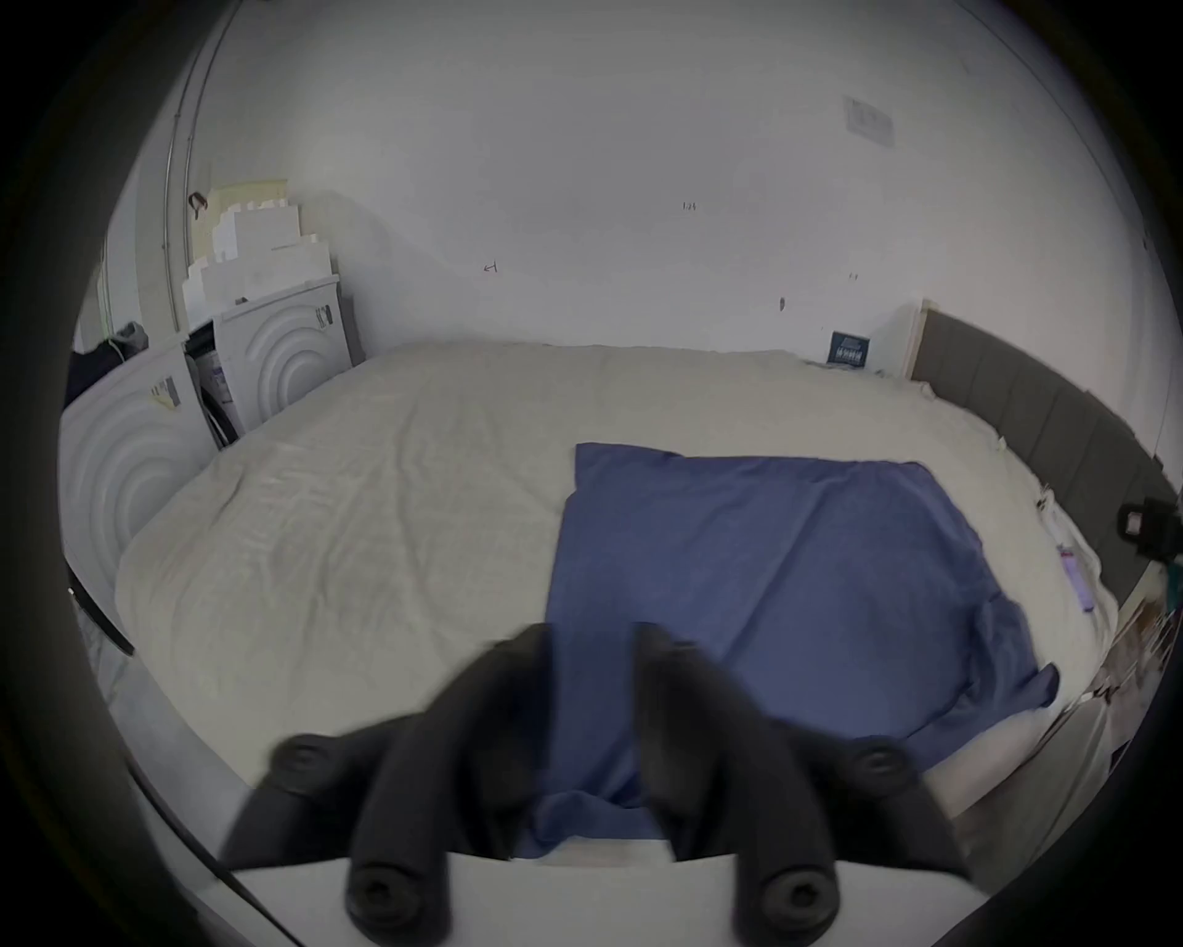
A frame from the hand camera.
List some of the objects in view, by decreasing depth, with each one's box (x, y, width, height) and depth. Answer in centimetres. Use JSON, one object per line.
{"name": "dark blue box", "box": [827, 332, 43, 37], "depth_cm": 100.5}
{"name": "blue pillowcase", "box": [522, 444, 537, 411], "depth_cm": 28.2}

